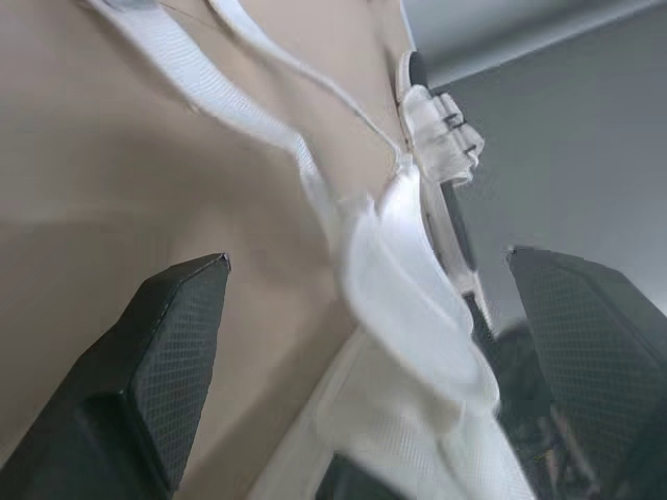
Prompt: At what distance from the camera does the surface at [134, 394] appear? Use a full sentence.
Response: Looking through the camera, the surface at [134, 394] is about 6 centimetres away.

Prompt: Let me know whether the surface at [560, 257] is farther from the camera than 3.9 centimetres. (Y/N)
Response: Y.

Prompt: Give me the depth of the surface at [293, 447]. Use a full sentence.
Response: Seen from the camera, the surface at [293, 447] lies at a depth of 12 centimetres.

